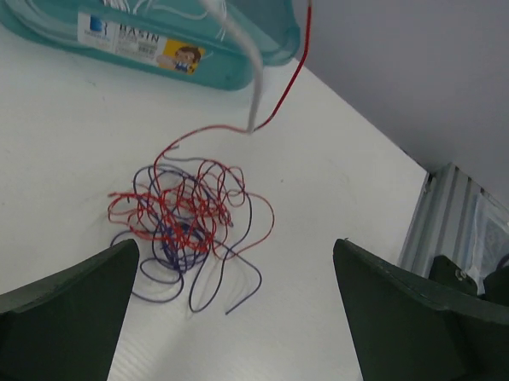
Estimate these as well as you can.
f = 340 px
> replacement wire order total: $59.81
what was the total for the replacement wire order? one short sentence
the order total was $59.81.
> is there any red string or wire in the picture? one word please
yes
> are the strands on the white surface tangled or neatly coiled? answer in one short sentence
they're lying in a loose tangle.
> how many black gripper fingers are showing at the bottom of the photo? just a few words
two black fingers
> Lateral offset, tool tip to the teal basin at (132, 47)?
4.3 in left
